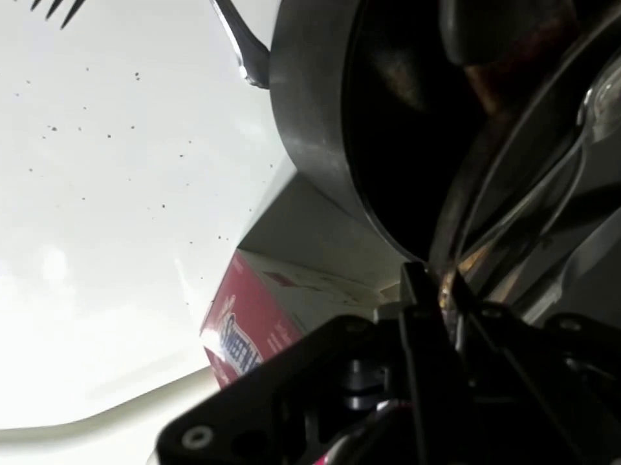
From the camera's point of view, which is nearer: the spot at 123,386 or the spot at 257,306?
The spot at 257,306
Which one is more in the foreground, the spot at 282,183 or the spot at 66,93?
The spot at 66,93
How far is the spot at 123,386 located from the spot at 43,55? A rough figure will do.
21cm
